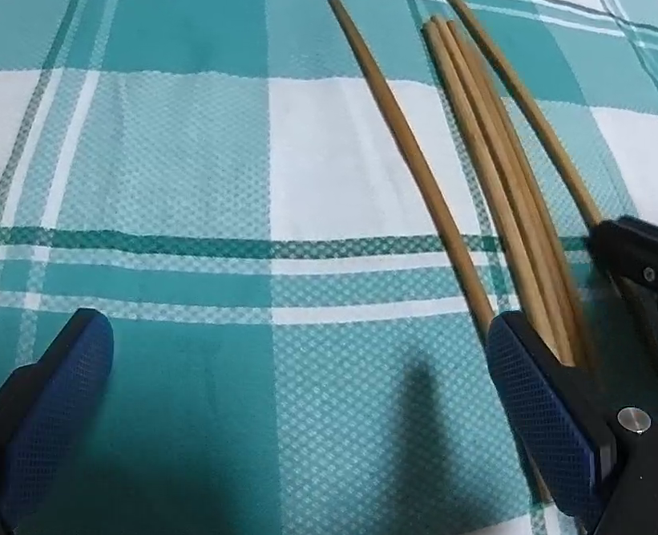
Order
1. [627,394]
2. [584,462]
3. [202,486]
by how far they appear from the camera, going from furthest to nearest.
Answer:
1. [627,394]
2. [202,486]
3. [584,462]

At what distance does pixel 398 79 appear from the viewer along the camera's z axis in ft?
0.653

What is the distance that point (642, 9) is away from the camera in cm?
29.7

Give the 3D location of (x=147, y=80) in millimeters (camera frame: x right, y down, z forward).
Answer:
(-71, -72, 174)

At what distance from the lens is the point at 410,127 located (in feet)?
0.617

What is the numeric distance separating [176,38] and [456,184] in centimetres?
13.1

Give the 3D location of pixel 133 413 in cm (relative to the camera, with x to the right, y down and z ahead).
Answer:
(-5.3, 4.2, 12.6)

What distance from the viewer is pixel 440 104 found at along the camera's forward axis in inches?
7.80

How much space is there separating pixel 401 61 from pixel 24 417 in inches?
7.78

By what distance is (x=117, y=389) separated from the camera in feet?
0.419

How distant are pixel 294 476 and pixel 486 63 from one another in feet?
0.656

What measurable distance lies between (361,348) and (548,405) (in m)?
0.068

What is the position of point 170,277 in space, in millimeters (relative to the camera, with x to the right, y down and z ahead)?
(-48, 4, 145)

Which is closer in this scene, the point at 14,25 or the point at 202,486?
the point at 202,486

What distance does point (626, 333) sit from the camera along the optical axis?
0.553 ft

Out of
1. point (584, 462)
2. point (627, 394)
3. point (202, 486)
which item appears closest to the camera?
point (584, 462)

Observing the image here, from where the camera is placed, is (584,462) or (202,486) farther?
(202,486)

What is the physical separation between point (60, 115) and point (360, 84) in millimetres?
121

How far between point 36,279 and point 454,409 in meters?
0.133

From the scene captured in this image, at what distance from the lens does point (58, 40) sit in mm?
175

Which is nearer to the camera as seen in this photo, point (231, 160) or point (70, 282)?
point (70, 282)

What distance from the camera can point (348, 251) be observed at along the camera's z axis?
0.160 meters

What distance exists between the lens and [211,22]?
195 millimetres
